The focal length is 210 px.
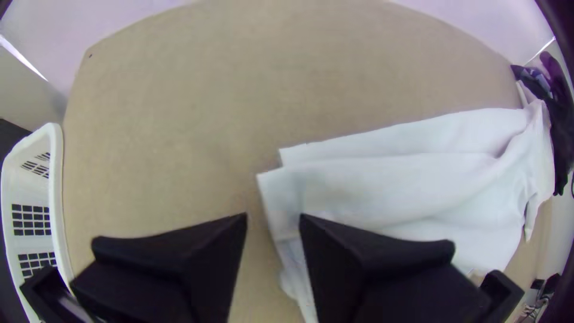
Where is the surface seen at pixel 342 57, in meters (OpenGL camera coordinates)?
(0.066, 0.102, -0.168)

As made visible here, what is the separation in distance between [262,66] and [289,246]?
0.148 meters

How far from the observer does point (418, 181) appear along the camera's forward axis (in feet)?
0.435

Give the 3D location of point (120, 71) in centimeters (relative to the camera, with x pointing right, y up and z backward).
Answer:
(-17.4, 10.7, -17.0)

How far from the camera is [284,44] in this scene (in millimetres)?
171

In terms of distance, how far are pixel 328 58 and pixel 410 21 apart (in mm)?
179

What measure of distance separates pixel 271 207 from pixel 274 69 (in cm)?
11.5

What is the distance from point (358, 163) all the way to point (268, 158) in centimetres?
6.5

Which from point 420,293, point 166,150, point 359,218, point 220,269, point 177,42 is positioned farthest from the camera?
point 177,42

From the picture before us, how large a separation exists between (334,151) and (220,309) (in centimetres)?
12.8

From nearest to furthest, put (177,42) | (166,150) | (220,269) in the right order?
(220,269)
(166,150)
(177,42)

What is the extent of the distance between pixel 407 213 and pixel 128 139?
242mm

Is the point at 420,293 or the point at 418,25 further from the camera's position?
the point at 418,25

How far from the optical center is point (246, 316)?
128 mm

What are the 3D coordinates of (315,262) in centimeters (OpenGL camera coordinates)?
(1.8, -4.1, -7.8)

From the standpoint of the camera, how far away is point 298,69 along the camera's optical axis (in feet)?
0.542

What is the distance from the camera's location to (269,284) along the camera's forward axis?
0.437 ft

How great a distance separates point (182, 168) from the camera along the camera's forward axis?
149 mm

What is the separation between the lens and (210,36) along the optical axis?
0.571 feet

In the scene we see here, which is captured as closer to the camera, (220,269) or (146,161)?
(220,269)

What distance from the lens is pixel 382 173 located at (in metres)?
0.133

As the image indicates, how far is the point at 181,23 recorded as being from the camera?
0.180 metres

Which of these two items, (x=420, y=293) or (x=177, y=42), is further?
(x=177, y=42)
